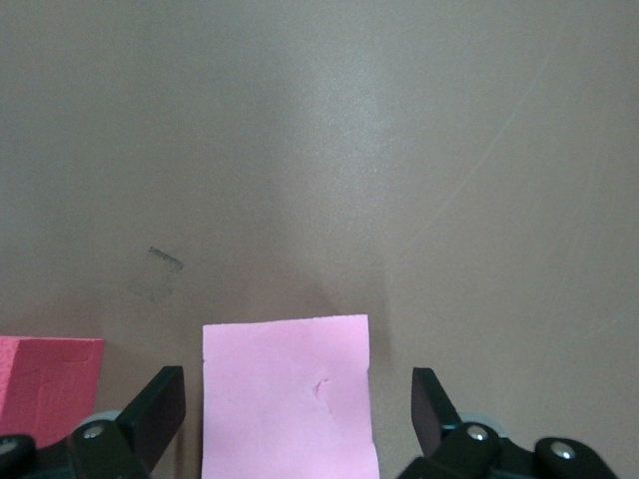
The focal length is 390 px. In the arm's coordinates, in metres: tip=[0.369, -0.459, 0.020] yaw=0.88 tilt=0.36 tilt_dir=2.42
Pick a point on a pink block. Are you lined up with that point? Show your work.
Pink block: at (287, 401)
Spot straight below the gripper: (298, 389)
Error right in the picture: about -0.003 m
Error up in the picture: about -0.003 m
Picture right, in the arm's axes = (cos(yaw), sin(yaw)) = (cos(0.88), sin(0.88)) = (0.637, 0.771)
Picture up, in the arm's axes = (-sin(yaw), cos(yaw)) = (-0.771, 0.637)
Move = error right * picture right + error up * picture up = -0.003 * (0.637, 0.771) + (-0.003) * (-0.771, 0.637) = (0.000, -0.004) m
Target = tip + move = (0.369, -0.459) + (0.000, -0.004) = (0.369, -0.463) m
Length of the move = sqrt(0.000^2 + (-0.004)^2) = 0.004 m
Lined up (within 0.02 m)? 0.004 < 0.02, so yes
